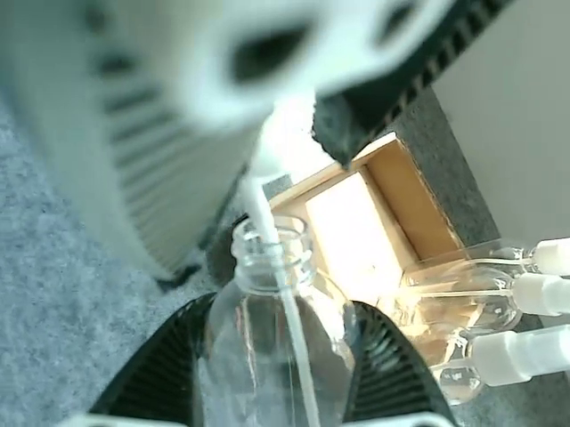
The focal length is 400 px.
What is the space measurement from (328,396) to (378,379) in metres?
0.02

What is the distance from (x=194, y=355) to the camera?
97mm

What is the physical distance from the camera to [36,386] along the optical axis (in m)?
0.17

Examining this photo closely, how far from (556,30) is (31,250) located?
457mm

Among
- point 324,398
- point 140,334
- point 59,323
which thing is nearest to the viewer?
point 324,398

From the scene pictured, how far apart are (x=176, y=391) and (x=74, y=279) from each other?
0.13 metres

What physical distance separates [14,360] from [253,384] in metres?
0.12

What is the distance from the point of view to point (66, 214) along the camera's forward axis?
0.19 metres

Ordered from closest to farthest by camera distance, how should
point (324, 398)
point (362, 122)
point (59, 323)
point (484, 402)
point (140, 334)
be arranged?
point (362, 122), point (324, 398), point (59, 323), point (140, 334), point (484, 402)

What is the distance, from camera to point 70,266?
0.19 m

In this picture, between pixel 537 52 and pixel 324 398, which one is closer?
pixel 324 398

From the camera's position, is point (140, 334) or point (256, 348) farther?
point (140, 334)

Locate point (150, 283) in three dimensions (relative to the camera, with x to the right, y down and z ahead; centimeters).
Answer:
(-7.5, 3.6, 21.0)

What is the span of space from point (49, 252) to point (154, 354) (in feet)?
0.40

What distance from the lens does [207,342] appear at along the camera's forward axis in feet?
0.34

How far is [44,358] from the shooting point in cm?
17.2

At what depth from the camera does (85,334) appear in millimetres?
185

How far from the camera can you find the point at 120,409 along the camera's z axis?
2.93 inches

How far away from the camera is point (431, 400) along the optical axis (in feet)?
0.26

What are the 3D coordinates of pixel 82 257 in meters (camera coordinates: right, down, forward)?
(-0.100, 0.021, 0.190)

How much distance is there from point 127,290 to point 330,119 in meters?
0.16

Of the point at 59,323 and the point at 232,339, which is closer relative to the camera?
the point at 232,339

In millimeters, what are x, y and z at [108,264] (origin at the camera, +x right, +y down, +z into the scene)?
(-92, 25, 198)
